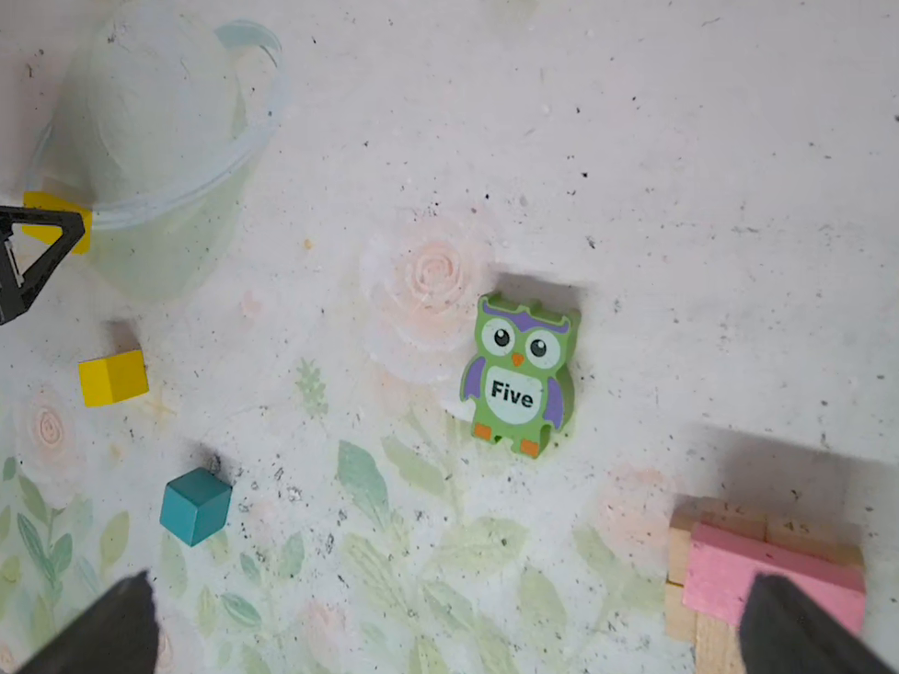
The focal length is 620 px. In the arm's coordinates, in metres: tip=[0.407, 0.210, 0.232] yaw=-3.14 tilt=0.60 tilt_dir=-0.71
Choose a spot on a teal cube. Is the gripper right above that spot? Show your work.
Teal cube: pixel (194, 504)
Going straight down, the gripper lands at: (659, 333)
Gap right in the image ≈ -0.278 m
Gap up in the image ≈ -0.124 m
Image right, in the arm's axes = (cos(yaw), sin(yaw)) = (cos(-3.14), sin(-3.14)) = (-1.000, -0.002)
Image up, in the arm's axes = (-sin(yaw), cos(yaw)) = (0.002, -1.000)
Move = gap right × image right + gap up × image up = -0.278 × (-1.000, -0.002) + (-0.124) × (0.002, -1.000) = (0.278, 0.125) m
Goal = tip + move = (0.407, 0.210) + (0.278, 0.125) = (0.685, 0.335) m
Length of the move = √(0.278² + 0.125²) = 0.305 m
Lined up (within 0.02 m)? 0.305 ≥ 0.02, so no
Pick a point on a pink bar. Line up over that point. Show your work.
Pink bar: pixel (728, 557)
Going straight down, the gripper lands at: (659, 333)
Gap right in the image ≈ 0.034 m
Gap up in the image ≈ -0.072 m
Image right, in the arm's axes = (cos(yaw), sin(yaw)) = (cos(-3.14), sin(-3.14)) = (-1.000, -0.002)
Image up, in the arm's axes = (-sin(yaw), cos(yaw)) = (0.002, -1.000)
Move = gap right × image right + gap up × image up = 0.034 × (-1.000, -0.002) + (-0.072) × (0.002, -1.000) = (-0.034, 0.072) m
Goal = tip + move = (0.407, 0.210) + (-0.034, 0.072) = (0.373, 0.282) m
Length of the move = √((-0.034)² + 0.072²) = 0.080 m
Lined up before the move (within 0.02 m)? 0.080 ≥ 0.02, so no
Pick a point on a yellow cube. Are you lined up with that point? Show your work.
Yellow cube: pixel (114, 377)
Going straight down, the gripper lands at: (659, 333)
Gap right in the image ≈ -0.355 m
Gap up in the image ≈ -0.055 m
Image right, in the arm's axes = (cos(yaw), sin(yaw)) = (cos(-3.14), sin(-3.14)) = (-1.000, -0.002)
Image up, in the arm's axes = (-sin(yaw), cos(yaw)) = (0.002, -1.000)
Move = gap right × image right + gap up × image up = -0.355 × (-1.000, -0.002) + (-0.055) × (0.002, -1.000) = (0.355, 0.056) m
Goal = tip + move = (0.407, 0.210) + (0.355, 0.056) = (0.762, 0.266) m
Length of the move = √(0.355² + 0.056²) = 0.359 m
Lined up (within 0.02 m)? 0.359 ≥ 0.02, so no
